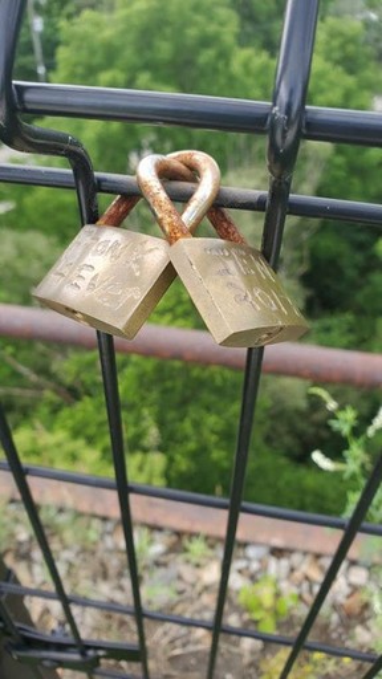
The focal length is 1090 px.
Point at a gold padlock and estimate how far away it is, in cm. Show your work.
Location: (224, 276)
Edge pixels: (137, 171), (280, 341)
Size in the image = sqrt((280 - 137)**2 + (341 - 171)**2) = 222 px
Physical size ~ 6.6 cm
Depth = focal length * physical size / size in the image = 1090 * 6.6 / 222 = 32.4 cm
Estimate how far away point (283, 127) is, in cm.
30.2
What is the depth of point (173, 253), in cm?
32.1
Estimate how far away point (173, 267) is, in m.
0.33
